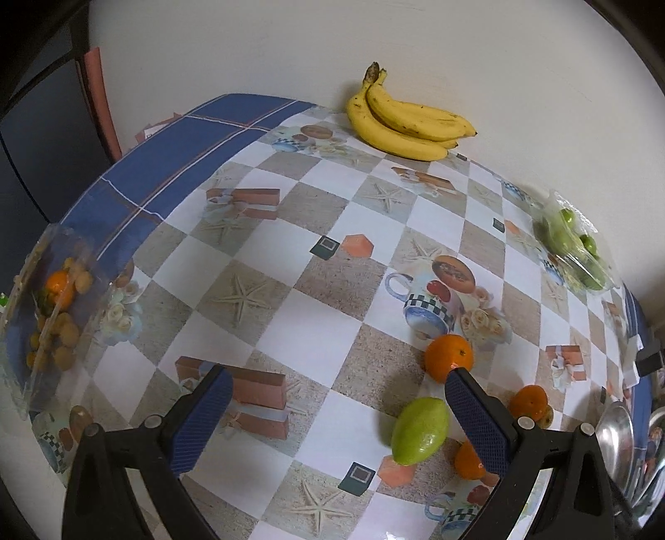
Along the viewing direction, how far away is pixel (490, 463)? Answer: approximately 62 mm
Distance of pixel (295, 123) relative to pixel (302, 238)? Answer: approximately 259 mm
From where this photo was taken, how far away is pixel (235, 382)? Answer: approximately 176 mm
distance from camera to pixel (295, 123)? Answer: approximately 356 mm
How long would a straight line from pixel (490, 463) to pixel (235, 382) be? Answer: approximately 174 mm
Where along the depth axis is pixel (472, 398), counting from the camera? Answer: approximately 82 mm
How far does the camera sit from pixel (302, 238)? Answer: approximately 243 mm
